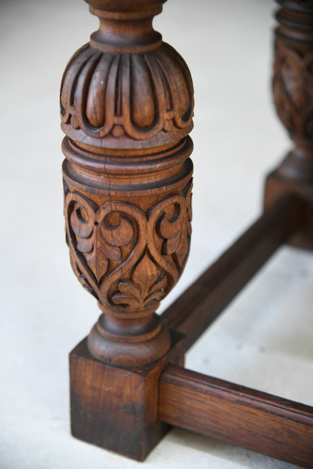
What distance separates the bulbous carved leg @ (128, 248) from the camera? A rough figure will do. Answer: 86cm
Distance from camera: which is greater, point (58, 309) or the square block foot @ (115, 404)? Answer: point (58, 309)
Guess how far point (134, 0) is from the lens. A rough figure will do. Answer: 81cm
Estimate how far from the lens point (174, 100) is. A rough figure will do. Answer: 83cm
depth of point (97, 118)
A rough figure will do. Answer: 83cm
